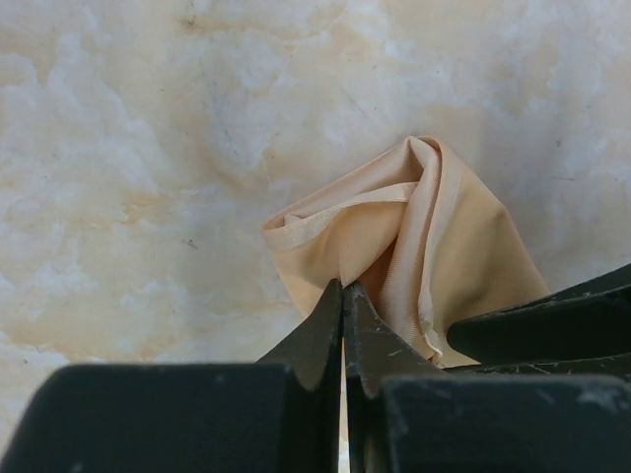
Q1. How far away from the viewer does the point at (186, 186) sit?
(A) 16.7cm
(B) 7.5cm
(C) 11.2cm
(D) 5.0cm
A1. (A) 16.7cm

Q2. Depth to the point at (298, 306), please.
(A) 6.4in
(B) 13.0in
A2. (A) 6.4in

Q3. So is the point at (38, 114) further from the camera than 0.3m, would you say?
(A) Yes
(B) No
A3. (B) No

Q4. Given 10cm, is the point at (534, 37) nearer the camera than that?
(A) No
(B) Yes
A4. (A) No

